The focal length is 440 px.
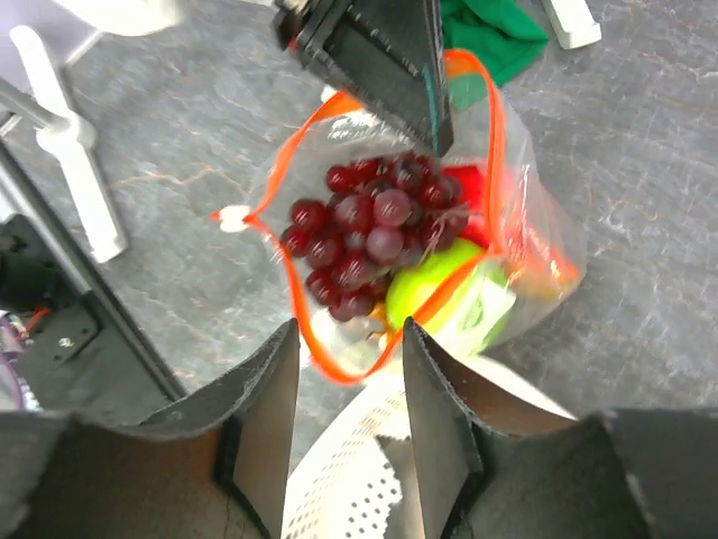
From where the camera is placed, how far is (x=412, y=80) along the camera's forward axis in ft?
0.665

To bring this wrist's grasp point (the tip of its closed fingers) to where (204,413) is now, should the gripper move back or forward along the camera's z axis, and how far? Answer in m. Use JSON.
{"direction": "back", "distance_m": 0.075}

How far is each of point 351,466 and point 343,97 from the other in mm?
303

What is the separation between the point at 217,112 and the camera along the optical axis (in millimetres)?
512

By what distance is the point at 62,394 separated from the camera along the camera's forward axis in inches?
18.13

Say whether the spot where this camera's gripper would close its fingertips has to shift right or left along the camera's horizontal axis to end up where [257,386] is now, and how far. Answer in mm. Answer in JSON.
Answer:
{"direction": "left", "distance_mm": 18}

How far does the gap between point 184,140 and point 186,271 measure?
0.522ft

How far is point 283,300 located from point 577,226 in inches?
11.37

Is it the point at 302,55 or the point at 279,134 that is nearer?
the point at 302,55

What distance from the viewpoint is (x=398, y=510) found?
1.200 feet

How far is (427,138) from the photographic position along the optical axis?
0.696ft

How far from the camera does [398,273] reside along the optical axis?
28.2cm

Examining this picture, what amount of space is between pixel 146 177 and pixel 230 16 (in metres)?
0.229

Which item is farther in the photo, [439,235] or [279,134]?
[279,134]

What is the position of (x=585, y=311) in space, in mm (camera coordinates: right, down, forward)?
(201, 36, 385)

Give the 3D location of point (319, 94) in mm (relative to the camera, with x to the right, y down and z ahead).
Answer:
(-42, -197, 490)

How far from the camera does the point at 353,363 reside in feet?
0.900

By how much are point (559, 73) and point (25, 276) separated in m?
0.589

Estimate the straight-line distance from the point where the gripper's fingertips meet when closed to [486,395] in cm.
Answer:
7.1

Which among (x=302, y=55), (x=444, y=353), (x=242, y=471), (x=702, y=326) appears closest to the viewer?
(x=242, y=471)

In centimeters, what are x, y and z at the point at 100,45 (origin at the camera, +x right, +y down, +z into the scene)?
(-34.1, -29.8, 57.6)

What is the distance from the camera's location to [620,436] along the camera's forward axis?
0.106 feet

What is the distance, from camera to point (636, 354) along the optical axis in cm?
36.9

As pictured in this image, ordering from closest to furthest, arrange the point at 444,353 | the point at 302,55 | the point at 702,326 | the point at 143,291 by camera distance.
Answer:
the point at 444,353
the point at 302,55
the point at 702,326
the point at 143,291

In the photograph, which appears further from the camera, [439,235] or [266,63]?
[266,63]

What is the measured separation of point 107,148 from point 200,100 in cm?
13.1

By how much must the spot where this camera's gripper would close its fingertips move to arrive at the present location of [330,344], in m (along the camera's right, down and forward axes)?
(-0.015, 0.026, 0.129)
